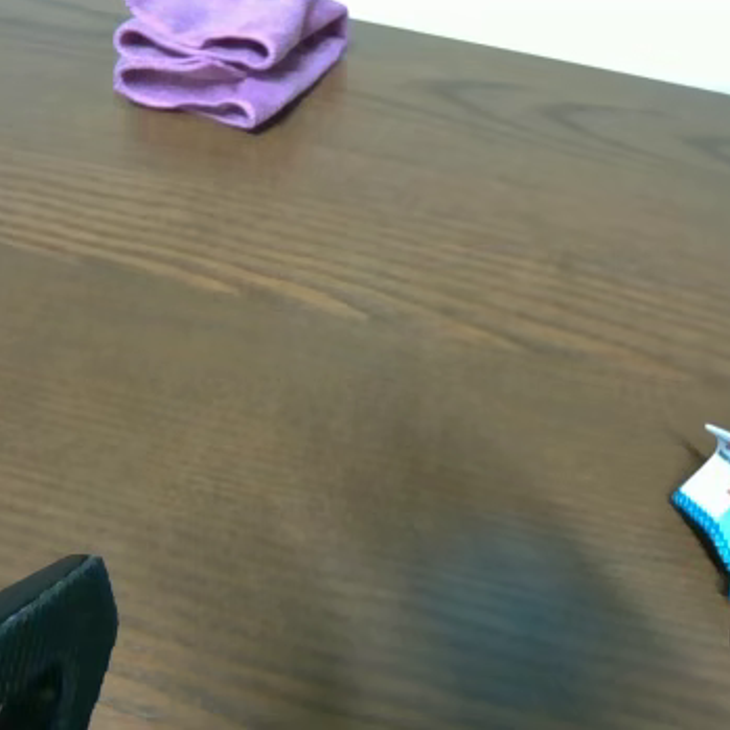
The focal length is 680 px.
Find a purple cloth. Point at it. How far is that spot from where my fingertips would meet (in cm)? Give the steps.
Where the fingertips would meet: at (413, 594), depth ≈ 9.5 cm
Purple cloth: at (231, 40), depth ≈ 40.4 cm
Forward = object depth − fingertip depth = 40.4 − 9.5 = 30.9 cm
Right of the fingertips ≈ -11.2 cm
Down from the fingertips ≈ -22.1 cm
Straight-line distance = √(forward² + right² + down²) = √(30.9² + (-11.2)² + (-22.1)²) = 39.6 cm
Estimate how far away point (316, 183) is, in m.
0.393
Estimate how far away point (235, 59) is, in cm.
40.1
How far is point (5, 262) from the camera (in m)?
0.315
